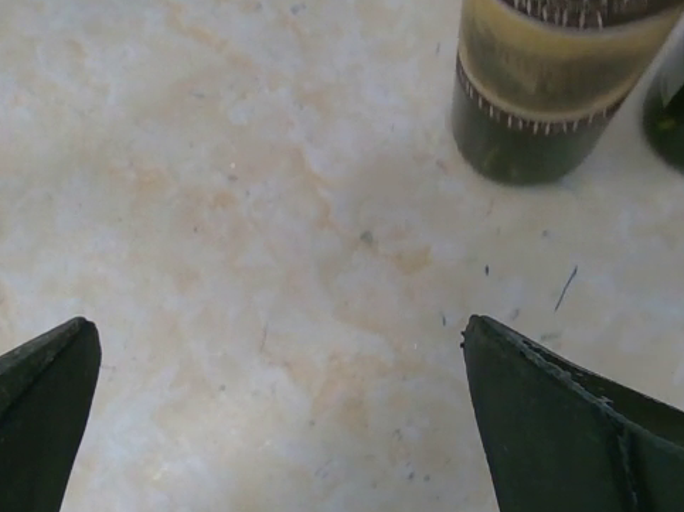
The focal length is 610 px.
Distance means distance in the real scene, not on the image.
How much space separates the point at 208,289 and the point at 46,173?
0.135 m

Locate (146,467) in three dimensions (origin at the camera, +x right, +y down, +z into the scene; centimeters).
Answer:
(-10.3, 11.1, 31.5)

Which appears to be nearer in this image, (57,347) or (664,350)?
(57,347)

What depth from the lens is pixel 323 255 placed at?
1.092 feet

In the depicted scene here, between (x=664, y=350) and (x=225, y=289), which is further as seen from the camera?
(x=225, y=289)

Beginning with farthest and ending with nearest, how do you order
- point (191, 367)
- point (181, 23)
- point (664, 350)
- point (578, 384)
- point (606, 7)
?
point (181, 23) → point (191, 367) → point (664, 350) → point (606, 7) → point (578, 384)

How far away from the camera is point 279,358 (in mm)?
322

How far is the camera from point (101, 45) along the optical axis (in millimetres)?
387

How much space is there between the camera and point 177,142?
14.24 inches

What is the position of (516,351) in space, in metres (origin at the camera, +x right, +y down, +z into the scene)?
(0.033, 0.018, 0.121)

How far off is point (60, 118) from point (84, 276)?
10.9 centimetres

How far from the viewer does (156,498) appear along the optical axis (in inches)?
12.23

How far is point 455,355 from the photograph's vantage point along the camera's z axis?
31.2 cm

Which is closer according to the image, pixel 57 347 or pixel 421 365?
pixel 57 347

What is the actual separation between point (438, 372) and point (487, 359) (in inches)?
7.06

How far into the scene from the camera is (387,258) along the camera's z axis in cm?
32.8

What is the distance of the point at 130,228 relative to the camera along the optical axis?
35.1 centimetres

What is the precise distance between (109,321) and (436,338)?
180 mm

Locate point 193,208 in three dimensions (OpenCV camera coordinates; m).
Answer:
(-0.086, -0.027, 0.350)

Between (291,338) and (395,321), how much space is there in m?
0.056

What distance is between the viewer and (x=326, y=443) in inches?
12.12

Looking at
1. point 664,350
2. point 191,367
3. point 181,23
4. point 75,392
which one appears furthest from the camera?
point 181,23

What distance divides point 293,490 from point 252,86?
0.228 m
